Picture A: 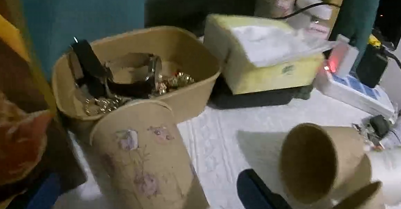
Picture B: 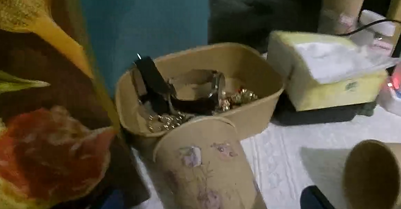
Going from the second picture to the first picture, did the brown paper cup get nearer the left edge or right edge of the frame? left edge
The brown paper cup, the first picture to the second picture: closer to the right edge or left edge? right edge
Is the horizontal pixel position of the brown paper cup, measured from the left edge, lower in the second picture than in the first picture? no
